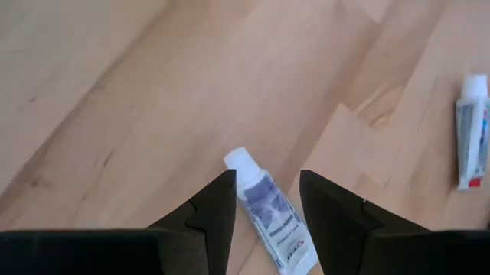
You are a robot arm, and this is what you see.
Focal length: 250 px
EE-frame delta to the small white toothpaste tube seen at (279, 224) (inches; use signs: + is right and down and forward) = [0, 2, 1]
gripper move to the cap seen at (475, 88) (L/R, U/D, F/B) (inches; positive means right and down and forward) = [8, -1, 5]
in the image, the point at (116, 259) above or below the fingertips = below
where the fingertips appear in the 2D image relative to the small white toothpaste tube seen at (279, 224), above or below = above
